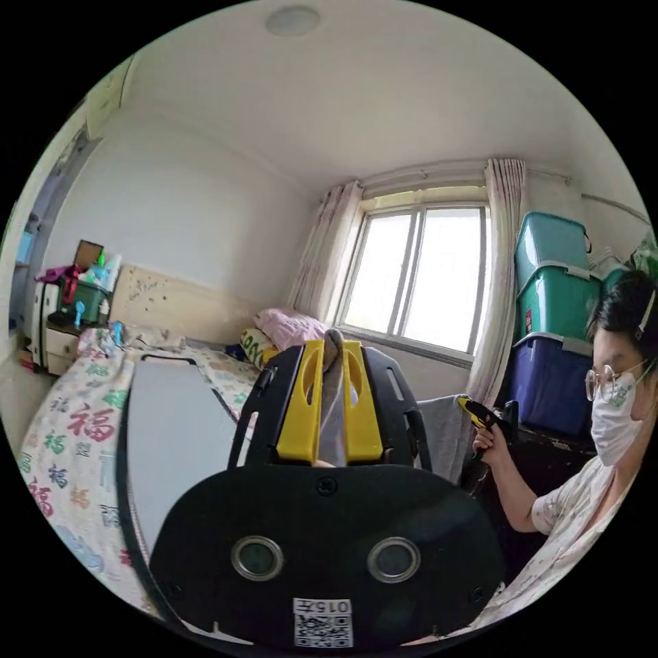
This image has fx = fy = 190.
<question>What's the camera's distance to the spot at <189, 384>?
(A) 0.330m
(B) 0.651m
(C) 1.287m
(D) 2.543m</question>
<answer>C</answer>
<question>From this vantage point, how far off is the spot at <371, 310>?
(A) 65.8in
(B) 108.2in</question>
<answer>B</answer>
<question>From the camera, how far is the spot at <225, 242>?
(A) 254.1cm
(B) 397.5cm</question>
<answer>A</answer>
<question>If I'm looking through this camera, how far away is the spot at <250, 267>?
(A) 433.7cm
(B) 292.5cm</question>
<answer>B</answer>
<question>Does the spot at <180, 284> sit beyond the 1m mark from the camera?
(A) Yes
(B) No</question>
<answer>A</answer>
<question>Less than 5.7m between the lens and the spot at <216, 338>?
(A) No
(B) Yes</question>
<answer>B</answer>
